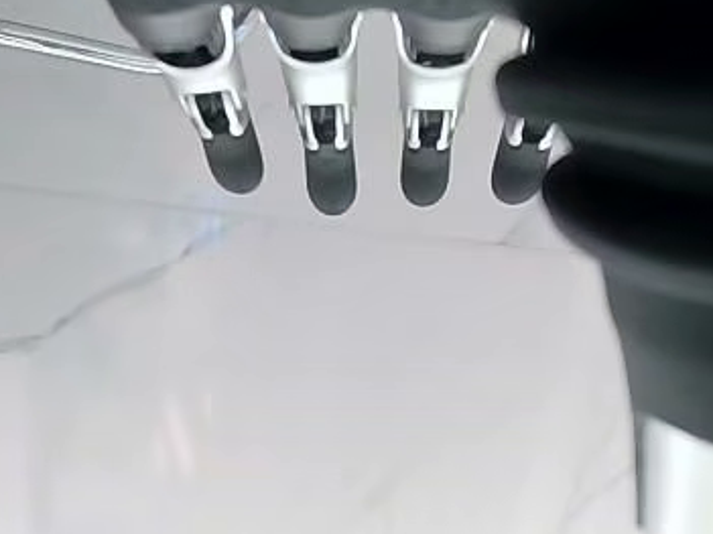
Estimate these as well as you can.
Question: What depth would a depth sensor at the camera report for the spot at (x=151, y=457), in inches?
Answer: The camera depth at the spot at (x=151, y=457) is 29.4 inches.

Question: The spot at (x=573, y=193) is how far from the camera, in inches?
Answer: The range from the camera to the spot at (x=573, y=193) is 2.6 inches.

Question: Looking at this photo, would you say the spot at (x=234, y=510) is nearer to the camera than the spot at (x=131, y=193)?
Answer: No

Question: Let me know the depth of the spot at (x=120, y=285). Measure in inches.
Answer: The camera depth at the spot at (x=120, y=285) is 27.5 inches.

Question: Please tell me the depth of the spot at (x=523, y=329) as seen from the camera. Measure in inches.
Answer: Along the camera's viewing axis, the spot at (x=523, y=329) is 34.6 inches out.

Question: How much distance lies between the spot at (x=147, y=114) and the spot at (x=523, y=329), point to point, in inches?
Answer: As the crow flies, the spot at (x=147, y=114) to the spot at (x=523, y=329) is 21.6 inches.

